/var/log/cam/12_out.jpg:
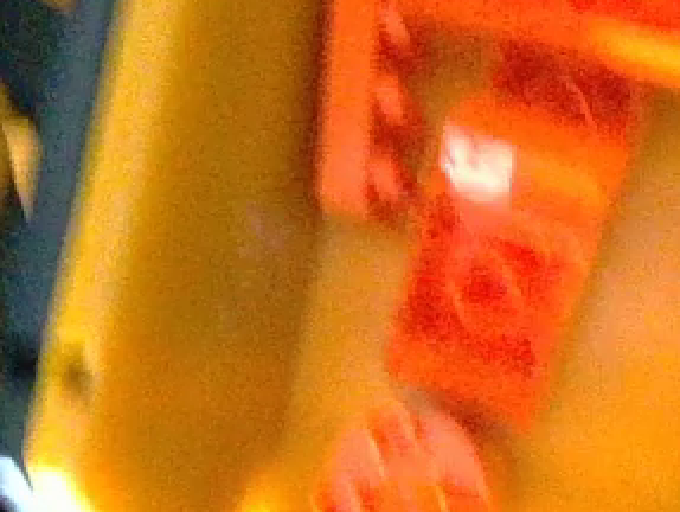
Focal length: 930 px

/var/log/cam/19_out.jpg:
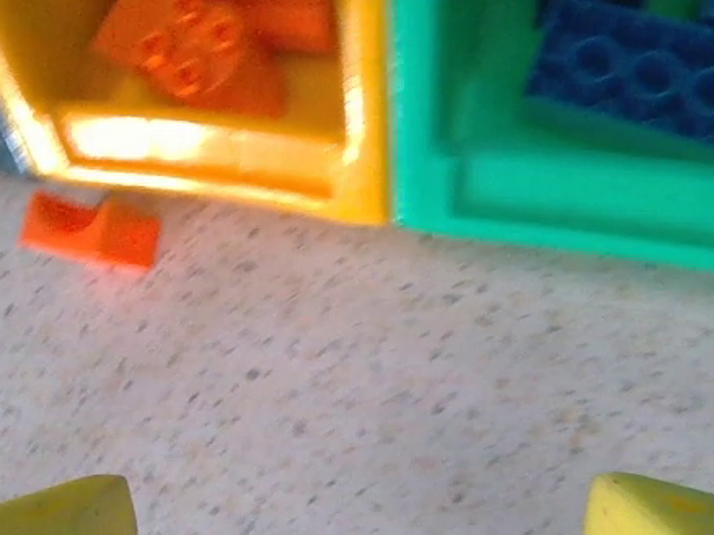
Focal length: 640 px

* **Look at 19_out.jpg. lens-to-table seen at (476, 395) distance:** 0.196 meters
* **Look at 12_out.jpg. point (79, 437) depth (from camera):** 0.143 meters
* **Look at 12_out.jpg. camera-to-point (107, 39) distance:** 0.152 meters
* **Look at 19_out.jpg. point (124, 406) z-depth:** 0.224 meters
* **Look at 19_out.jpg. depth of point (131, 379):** 0.225 meters
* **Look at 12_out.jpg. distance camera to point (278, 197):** 0.186 meters
